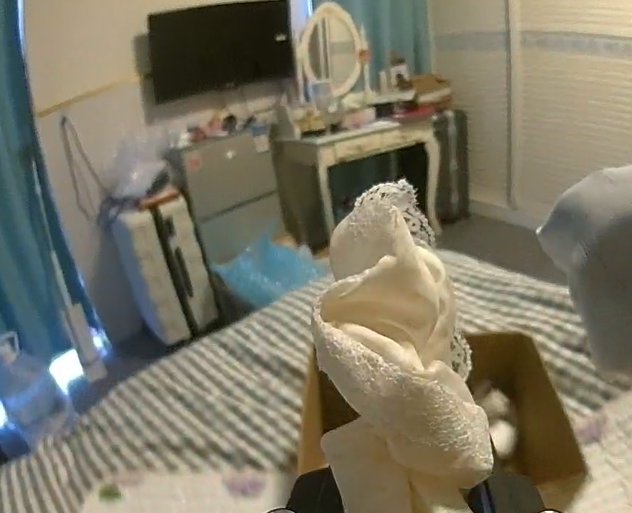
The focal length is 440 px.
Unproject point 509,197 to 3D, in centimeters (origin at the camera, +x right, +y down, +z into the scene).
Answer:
(113.4, -38.3, 244.9)

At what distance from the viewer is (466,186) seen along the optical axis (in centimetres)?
251.9

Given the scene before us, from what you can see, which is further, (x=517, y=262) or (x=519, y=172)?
(x=519, y=172)

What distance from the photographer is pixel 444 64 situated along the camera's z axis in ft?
8.305

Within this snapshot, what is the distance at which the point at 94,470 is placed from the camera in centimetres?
40.1

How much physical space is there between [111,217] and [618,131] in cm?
231.9

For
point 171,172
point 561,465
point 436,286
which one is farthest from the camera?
point 171,172

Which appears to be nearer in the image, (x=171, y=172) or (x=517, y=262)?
(x=171, y=172)

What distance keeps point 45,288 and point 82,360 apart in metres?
0.374

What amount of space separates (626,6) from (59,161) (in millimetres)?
2602

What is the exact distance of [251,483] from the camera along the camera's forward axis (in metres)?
0.379

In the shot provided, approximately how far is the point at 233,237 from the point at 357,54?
4.069 ft

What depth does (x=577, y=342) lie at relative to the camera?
44.9cm

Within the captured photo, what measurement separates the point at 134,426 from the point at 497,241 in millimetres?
2192

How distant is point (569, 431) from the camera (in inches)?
11.28

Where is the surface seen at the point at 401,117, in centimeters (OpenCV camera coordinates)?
(40.6, -71.4, 214.7)

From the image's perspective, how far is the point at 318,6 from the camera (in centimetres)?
207.1

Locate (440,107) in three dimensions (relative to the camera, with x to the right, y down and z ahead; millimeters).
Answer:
(639, -832, 2262)

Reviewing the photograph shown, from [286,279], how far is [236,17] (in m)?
1.300

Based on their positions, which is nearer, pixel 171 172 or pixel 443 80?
pixel 171 172

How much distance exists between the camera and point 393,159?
2.554 m

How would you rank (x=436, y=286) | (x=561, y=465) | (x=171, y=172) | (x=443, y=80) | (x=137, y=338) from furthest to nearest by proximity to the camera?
(x=443, y=80)
(x=137, y=338)
(x=171, y=172)
(x=561, y=465)
(x=436, y=286)

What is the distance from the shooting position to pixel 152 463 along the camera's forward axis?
1.329 feet
